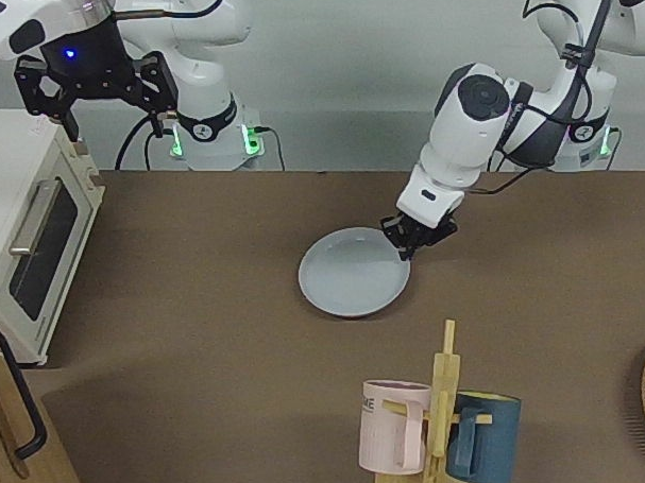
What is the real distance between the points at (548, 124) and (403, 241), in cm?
29.9
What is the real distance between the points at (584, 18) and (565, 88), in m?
0.09
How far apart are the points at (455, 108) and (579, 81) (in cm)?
19.2
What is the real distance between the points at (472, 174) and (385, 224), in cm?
17.9
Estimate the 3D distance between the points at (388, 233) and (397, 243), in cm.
4.1
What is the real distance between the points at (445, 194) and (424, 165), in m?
0.05
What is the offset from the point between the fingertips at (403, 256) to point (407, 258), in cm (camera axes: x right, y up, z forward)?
0.7, -0.4, -1.1
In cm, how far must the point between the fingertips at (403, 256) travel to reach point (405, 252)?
2.9
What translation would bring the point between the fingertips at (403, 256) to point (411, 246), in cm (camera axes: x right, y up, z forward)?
1.4, 1.4, -3.1
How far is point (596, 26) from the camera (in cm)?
85.5
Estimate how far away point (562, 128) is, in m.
0.89
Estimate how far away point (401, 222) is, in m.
0.99
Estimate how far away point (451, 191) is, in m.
0.90
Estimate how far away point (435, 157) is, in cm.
87.5
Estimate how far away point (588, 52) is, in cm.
86.5
